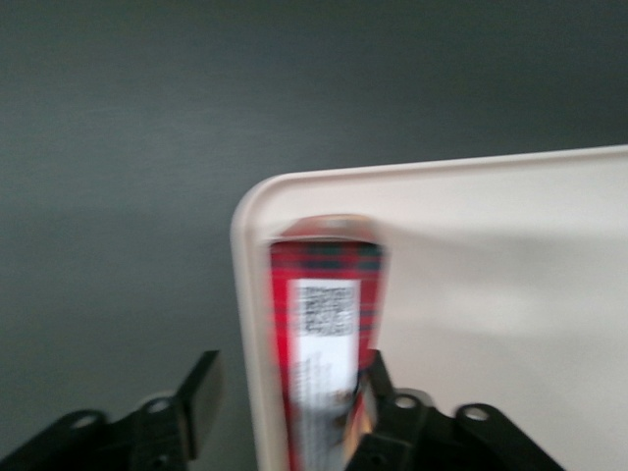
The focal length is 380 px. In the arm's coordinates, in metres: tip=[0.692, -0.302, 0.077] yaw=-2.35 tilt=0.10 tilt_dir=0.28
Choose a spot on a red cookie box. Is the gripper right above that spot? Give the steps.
Red cookie box: pixel (324, 335)
Going straight down, the gripper lands at: (288, 362)
Offset right in the image ~ 0.017 m
Offset up in the image ~ 0.024 m
Image right, in the arm's axes = (cos(yaw), sin(yaw)) = (cos(-2.35), sin(-2.35)) = (-0.703, -0.711)
Image up, in the arm's axes = (-sin(yaw), cos(yaw)) = (0.711, -0.703)
Move = offset right * image right + offset up * image up = 0.017 * (-0.703, -0.711) + 0.024 * (0.711, -0.703) = (0.005, -0.029) m
New position = tip + move = (0.692, -0.302) + (0.005, -0.029) = (0.697, -0.331) m
Distance to move = sqrt(0.005**2 + (-0.029)**2) = 0.029 m
Lined up (within 0.02 m)? 0.029 >= 0.02, so no
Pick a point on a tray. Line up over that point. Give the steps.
Tray: pixel (490, 276)
Going straight down, the gripper lands at: (288, 362)
Offset right in the image ~ 0.107 m
Offset up in the image ~ 0.023 m
Image right, in the arm's axes = (cos(yaw), sin(yaw)) = (cos(-2.35), sin(-2.35)) = (-0.703, -0.711)
Image up, in the arm's axes = (-sin(yaw), cos(yaw)) = (0.711, -0.703)
Move = offset right * image right + offset up * image up = 0.107 * (-0.703, -0.711) + 0.023 * (0.711, -0.703) = (-0.059, -0.092) m
New position = tip + move = (0.692, -0.302) + (-0.059, -0.092) = (0.633, -0.394) m
Distance to move = sqrt((-0.059)**2 + (-0.092)**2) = 0.109 m
Lined up before the move (within 0.02 m)? 0.109 >= 0.02, so no
